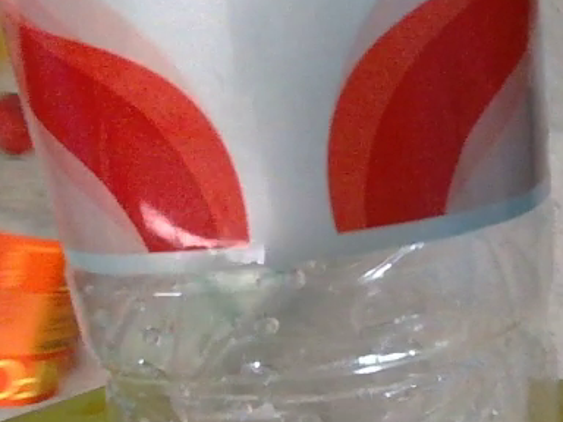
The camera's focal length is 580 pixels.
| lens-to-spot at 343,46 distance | 5 centimetres |
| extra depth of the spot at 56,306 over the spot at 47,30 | 22 centimetres |
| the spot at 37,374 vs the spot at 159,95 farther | the spot at 37,374 |
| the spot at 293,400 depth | 6 centimetres |
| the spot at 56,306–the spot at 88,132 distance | 24 centimetres |
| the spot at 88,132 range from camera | 5 centimetres |
